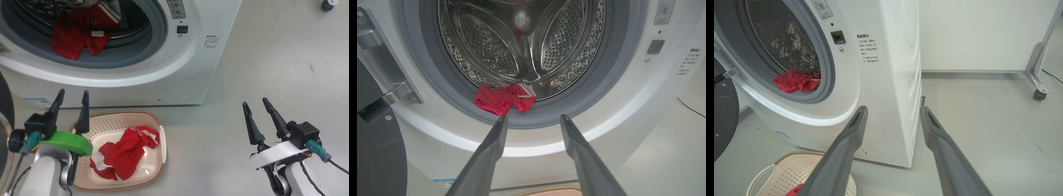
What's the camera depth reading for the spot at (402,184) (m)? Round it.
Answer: 0.20
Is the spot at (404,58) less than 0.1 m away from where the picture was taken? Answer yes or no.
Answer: No
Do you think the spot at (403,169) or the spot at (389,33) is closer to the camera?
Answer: spot at (389,33)
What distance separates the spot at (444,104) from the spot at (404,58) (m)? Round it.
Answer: 0.09
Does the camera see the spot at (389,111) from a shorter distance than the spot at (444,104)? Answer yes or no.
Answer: Yes
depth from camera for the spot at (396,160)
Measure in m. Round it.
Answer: 0.19
